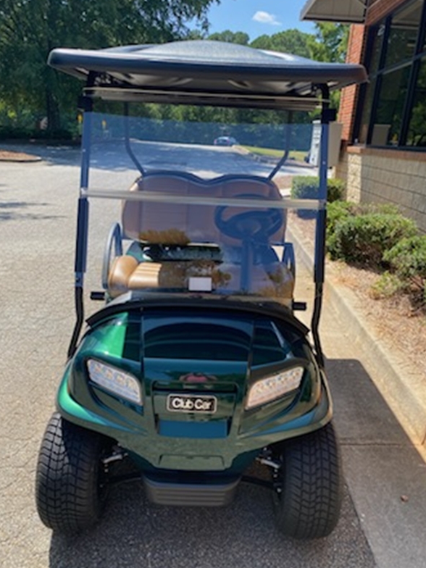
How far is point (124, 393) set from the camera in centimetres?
161

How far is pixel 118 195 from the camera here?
2110 millimetres

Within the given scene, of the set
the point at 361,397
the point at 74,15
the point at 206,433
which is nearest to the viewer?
the point at 206,433

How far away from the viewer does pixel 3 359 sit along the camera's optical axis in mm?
3101

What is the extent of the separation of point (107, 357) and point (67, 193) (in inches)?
346

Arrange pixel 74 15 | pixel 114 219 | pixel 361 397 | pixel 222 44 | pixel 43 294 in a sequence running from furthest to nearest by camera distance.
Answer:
pixel 74 15 → pixel 43 294 → pixel 361 397 → pixel 114 219 → pixel 222 44

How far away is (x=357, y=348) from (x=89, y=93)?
2.61 metres

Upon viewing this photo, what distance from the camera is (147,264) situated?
7.39ft

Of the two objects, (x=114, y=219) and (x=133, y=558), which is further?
(x=114, y=219)

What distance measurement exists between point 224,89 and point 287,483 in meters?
1.90

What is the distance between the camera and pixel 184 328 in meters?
1.76

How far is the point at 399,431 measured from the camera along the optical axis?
8.49 ft

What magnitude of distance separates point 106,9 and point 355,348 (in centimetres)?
2168

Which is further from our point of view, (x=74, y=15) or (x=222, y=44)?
(x=74, y=15)

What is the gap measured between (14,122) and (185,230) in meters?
38.4

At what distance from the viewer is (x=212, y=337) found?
5.67 feet

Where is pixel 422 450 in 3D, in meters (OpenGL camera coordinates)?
(1.13, -0.90, -2.45)

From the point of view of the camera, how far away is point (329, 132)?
7.20 feet

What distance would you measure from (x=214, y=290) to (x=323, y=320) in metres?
2.29

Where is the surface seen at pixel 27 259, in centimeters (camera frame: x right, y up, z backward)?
(-210, 28, -519)

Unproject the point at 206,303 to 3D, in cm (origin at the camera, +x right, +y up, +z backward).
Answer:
(-2, -8, -184)

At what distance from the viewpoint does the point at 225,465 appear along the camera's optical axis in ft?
5.34

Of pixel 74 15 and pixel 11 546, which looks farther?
pixel 74 15
